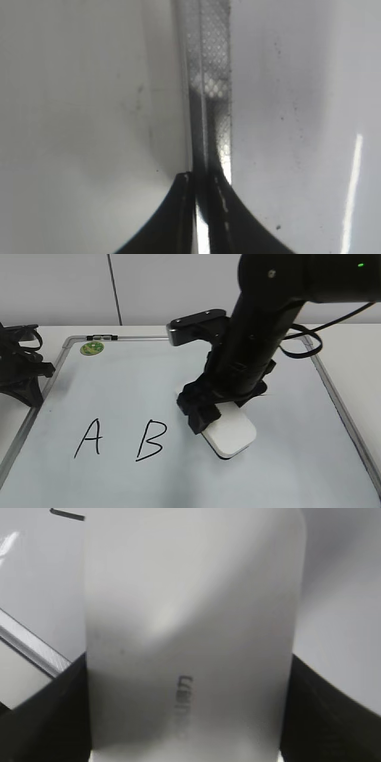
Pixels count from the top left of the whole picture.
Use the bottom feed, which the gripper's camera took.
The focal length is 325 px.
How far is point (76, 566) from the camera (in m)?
0.244
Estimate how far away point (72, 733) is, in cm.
8.7
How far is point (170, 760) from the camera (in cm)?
9.7
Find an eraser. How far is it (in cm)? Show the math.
Pixel: (193, 621)
Opposite edges: (86, 625), (294, 625)
Span in the image = 294 - 86 = 208 px
Physical span ≈ 6.0 cm
Depth = focal length × physical span / span in the image = 325 × 6.0 / 208 = 9.4 cm
